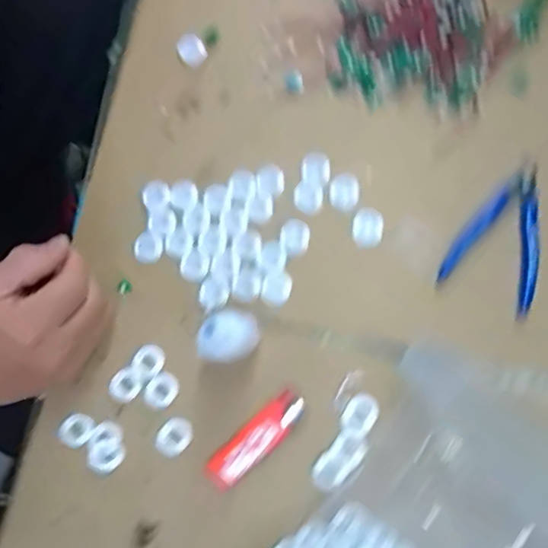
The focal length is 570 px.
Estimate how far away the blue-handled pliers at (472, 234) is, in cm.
43.0
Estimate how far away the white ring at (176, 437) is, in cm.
43.2
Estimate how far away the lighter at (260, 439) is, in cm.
41.4
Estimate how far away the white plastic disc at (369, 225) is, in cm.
44.8
